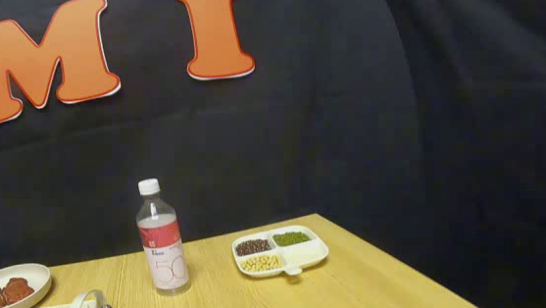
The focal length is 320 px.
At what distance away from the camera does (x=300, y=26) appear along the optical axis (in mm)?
743

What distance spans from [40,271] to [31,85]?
18.50 inches

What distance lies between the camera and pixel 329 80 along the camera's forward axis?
29.85 inches

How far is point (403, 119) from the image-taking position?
829 mm

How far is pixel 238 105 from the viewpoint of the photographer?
27.92 inches

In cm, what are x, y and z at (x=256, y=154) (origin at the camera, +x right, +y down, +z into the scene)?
(-3.7, 0.1, 73.1)

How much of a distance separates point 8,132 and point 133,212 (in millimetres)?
372

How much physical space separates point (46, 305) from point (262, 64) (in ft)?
2.311

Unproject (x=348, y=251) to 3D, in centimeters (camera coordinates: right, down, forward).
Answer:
(13.4, 17.8, 50.8)

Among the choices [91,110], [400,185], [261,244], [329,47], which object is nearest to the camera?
[261,244]

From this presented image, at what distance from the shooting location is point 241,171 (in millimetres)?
722

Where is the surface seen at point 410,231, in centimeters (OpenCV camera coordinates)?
(42.3, 23.6, 87.7)

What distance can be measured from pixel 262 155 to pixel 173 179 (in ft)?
0.688

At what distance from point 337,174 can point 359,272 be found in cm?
37.6

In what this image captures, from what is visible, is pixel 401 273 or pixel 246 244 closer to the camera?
pixel 401 273

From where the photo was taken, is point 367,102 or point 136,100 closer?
point 136,100

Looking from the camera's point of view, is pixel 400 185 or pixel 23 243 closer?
pixel 23 243

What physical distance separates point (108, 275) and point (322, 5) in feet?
2.817

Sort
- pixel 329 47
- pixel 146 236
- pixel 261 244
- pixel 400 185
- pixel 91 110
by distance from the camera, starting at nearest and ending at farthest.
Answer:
pixel 146 236
pixel 261 244
pixel 91 110
pixel 329 47
pixel 400 185

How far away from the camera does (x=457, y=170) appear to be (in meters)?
0.749

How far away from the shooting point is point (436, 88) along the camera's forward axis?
2.447ft

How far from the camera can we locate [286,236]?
558mm

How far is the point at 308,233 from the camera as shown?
56.0 centimetres
